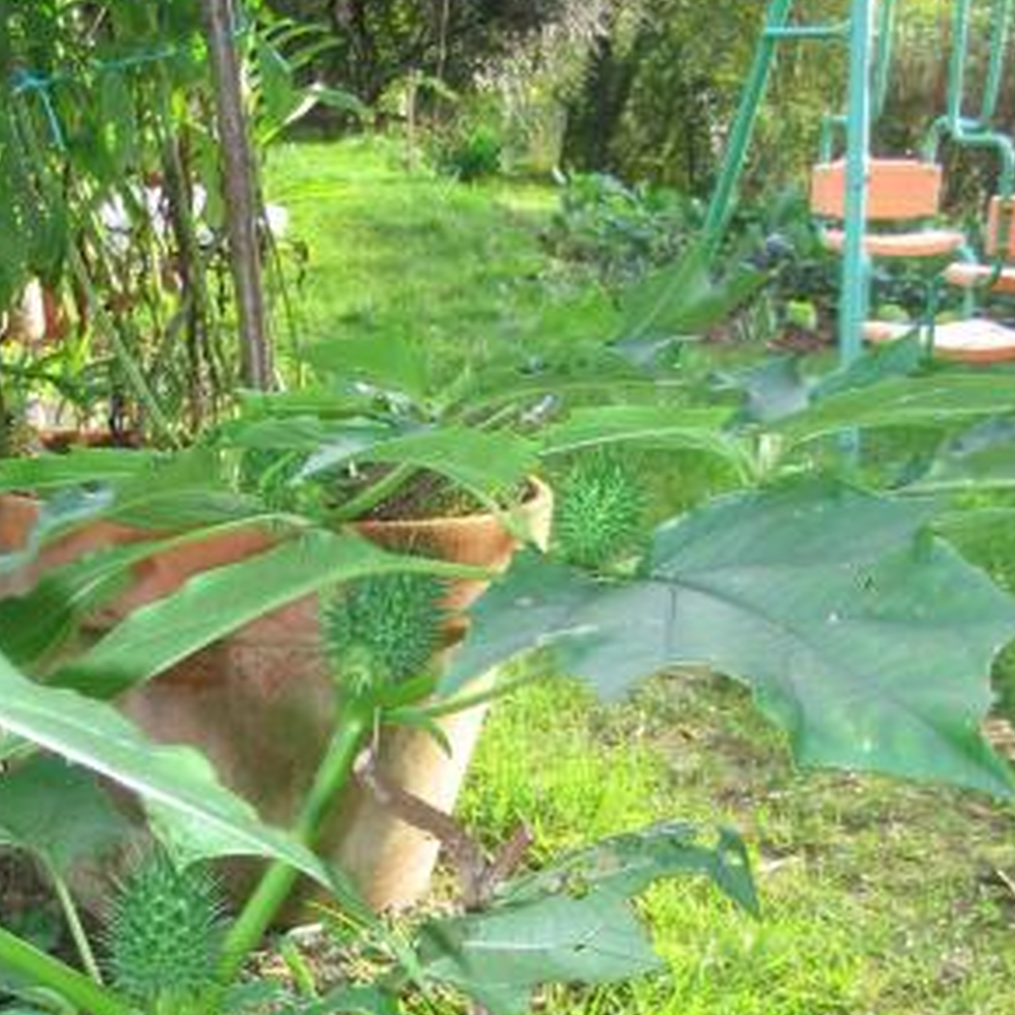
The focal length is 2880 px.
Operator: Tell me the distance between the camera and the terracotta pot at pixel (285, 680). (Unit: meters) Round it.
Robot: 2.0 metres.
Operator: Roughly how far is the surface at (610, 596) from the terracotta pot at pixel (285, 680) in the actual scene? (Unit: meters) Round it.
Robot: 1.1 metres.
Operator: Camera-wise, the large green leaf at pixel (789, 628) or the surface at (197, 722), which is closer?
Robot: The large green leaf at pixel (789, 628).
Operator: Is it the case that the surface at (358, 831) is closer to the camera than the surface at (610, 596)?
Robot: No.
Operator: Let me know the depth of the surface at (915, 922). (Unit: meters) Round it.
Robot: 2.3 metres.
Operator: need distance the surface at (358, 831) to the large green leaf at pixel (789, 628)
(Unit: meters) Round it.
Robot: 1.2 metres.
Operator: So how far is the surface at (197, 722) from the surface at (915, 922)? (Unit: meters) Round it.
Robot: 0.6 metres.
